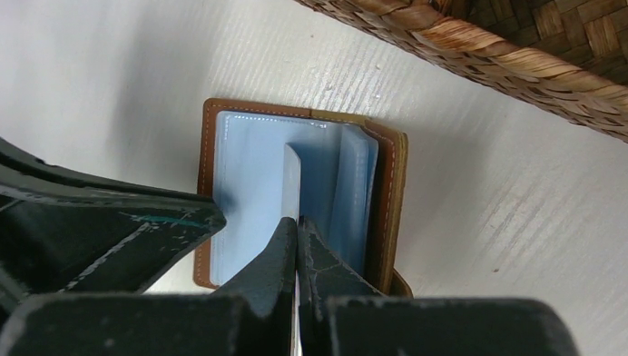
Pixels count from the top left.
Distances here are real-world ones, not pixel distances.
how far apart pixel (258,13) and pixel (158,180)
11.0 centimetres

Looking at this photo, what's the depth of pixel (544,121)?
15.4 centimetres

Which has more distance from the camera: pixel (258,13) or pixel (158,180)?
Pixel (158,180)

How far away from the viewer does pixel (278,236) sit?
11.8 centimetres

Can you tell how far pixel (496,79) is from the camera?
12.3 centimetres

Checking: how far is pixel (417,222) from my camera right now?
17.6 centimetres

